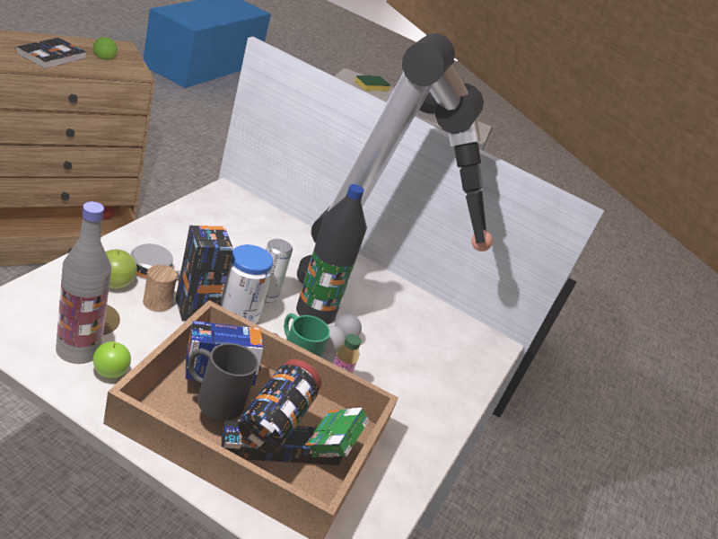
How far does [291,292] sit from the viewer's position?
1.65 meters

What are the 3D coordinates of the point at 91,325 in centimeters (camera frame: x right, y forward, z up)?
(-44.8, 127.5, -9.4)

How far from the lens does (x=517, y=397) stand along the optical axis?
8.862 ft

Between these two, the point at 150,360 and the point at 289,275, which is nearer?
the point at 150,360

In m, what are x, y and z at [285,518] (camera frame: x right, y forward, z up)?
(-0.112, 1.165, -0.382)

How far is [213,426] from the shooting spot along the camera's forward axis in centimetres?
128.6

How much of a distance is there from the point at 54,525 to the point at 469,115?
1357 millimetres

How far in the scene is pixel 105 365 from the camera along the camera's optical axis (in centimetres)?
127.5

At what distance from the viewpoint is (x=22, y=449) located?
1.96 metres

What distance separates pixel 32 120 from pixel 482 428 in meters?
1.66

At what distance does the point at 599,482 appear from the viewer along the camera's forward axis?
8.110 feet

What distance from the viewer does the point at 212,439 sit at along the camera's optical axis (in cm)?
126.2

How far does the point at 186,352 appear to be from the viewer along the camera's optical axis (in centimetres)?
140.8

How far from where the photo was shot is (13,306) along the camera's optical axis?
1379 mm

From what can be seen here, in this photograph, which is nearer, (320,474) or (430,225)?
(320,474)

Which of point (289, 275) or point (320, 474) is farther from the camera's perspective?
point (289, 275)

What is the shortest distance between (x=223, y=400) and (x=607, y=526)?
1.58 meters

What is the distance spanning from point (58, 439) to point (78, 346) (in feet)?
2.80

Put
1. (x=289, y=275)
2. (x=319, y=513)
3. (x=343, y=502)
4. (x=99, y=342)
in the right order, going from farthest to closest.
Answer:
(x=289, y=275) > (x=99, y=342) > (x=343, y=502) > (x=319, y=513)

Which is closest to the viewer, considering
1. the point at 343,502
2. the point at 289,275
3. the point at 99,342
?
the point at 343,502

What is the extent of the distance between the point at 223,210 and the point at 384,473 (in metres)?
0.81

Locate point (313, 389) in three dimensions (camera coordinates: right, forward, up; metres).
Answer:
(-0.075, 1.261, -0.199)

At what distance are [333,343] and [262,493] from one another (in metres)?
0.40
